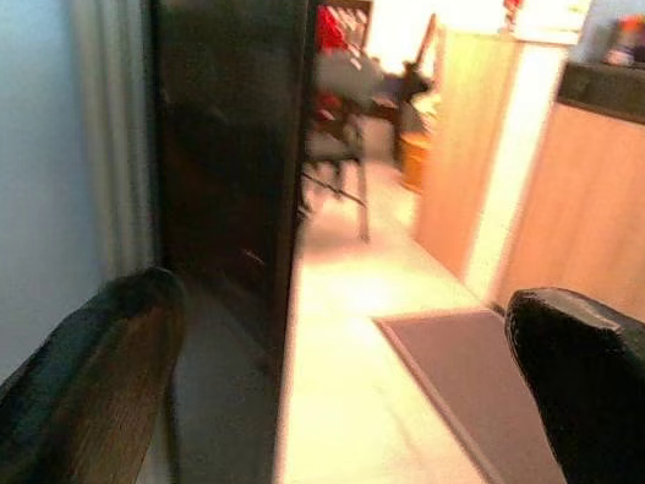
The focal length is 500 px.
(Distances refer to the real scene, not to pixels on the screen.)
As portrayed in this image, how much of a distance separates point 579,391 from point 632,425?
1.0cm

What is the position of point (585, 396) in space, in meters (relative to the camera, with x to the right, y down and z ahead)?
(0.040, 0.024, 0.076)

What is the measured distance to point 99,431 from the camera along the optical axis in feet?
0.210

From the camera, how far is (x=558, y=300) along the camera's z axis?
0.295 ft

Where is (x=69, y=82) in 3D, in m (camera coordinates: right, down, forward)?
(-0.044, -0.027, 0.084)

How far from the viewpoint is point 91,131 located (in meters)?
0.086

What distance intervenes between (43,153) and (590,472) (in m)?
0.103

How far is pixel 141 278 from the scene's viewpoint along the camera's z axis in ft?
0.287

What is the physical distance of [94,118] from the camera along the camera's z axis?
3.36 inches

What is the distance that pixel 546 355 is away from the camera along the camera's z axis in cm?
8.8

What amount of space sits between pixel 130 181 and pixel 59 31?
0.028 meters

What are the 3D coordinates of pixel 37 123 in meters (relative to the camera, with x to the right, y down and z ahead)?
(-0.049, -0.020, 0.083)

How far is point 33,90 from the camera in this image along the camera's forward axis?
3.22 inches

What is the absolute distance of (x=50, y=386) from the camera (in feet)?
0.195

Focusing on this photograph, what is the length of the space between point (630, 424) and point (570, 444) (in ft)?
0.047

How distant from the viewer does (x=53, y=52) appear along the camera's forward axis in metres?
0.082
